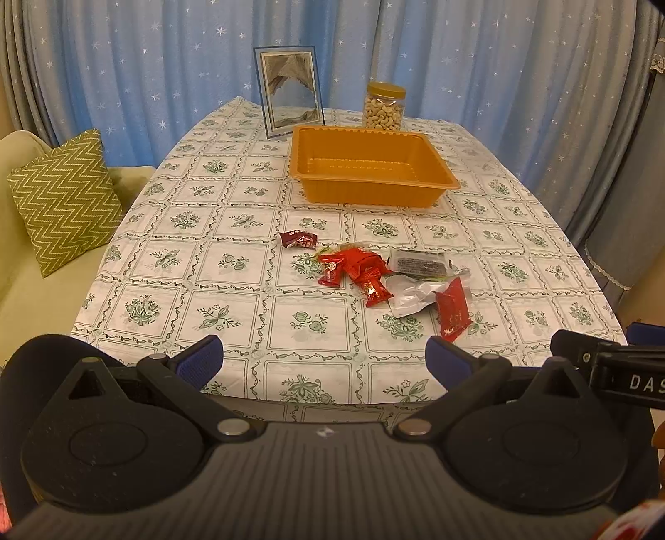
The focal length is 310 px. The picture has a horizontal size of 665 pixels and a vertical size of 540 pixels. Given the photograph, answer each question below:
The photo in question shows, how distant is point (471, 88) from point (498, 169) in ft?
1.49

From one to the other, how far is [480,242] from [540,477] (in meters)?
0.48

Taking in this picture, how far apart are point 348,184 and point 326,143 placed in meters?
0.18

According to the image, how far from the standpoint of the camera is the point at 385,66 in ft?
2.73

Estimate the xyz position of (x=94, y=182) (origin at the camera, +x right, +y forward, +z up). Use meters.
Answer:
(-0.749, 0.780, 0.264)

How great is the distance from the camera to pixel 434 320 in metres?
0.35

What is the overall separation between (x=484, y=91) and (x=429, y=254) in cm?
92.2

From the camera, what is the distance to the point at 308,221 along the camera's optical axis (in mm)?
465

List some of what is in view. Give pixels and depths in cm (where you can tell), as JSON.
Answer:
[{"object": "flowered tablecloth", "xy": [232, 266], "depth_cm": 38.9}, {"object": "silver pouch", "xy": [415, 295], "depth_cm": 34.7}, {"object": "long red packet", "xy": [453, 309], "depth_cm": 31.9}, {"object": "dark red sweet", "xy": [297, 239], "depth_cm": 41.4}, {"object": "green zigzag cushion", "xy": [62, 195], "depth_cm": 70.7}, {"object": "dark clear-wrapped bar", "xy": [419, 263]}]

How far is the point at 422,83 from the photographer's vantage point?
2.930 feet

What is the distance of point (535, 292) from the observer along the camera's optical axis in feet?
1.25

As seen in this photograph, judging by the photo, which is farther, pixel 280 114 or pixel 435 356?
pixel 280 114

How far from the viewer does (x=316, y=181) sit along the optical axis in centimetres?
45.9

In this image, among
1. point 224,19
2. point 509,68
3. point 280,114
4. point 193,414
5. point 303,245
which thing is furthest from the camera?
point 509,68

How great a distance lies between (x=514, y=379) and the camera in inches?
3.08

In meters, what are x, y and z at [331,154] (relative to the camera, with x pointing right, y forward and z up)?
(0.015, 0.610, 0.223)

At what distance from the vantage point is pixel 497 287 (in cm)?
38.7

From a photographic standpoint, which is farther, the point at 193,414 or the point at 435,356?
the point at 435,356
